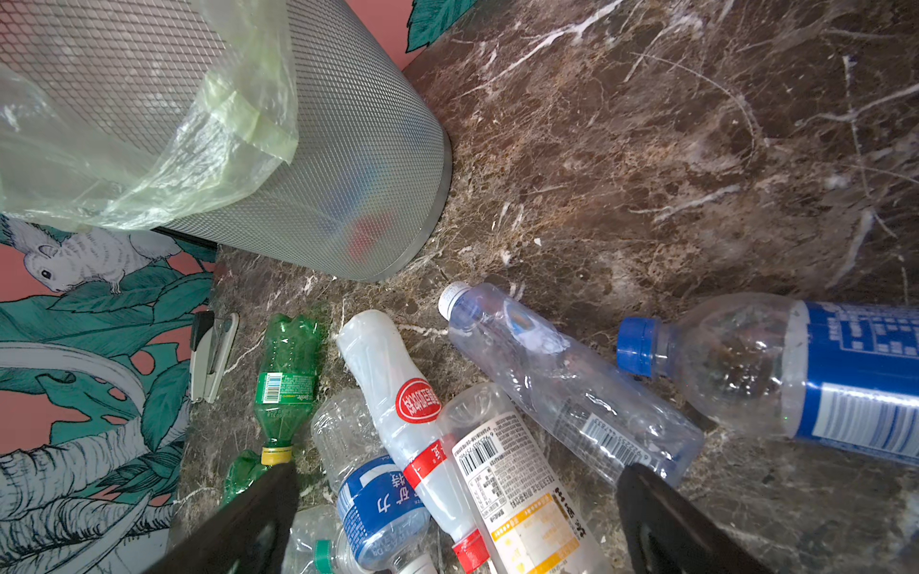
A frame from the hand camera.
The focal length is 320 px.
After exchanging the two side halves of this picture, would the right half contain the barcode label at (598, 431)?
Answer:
no
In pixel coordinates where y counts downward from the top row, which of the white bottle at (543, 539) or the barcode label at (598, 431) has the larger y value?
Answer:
the white bottle
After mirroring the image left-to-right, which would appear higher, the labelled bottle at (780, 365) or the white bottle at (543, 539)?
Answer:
the labelled bottle
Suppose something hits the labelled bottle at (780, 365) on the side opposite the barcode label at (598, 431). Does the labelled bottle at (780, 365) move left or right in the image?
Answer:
left
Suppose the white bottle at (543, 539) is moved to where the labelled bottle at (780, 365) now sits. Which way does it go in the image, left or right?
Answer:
right
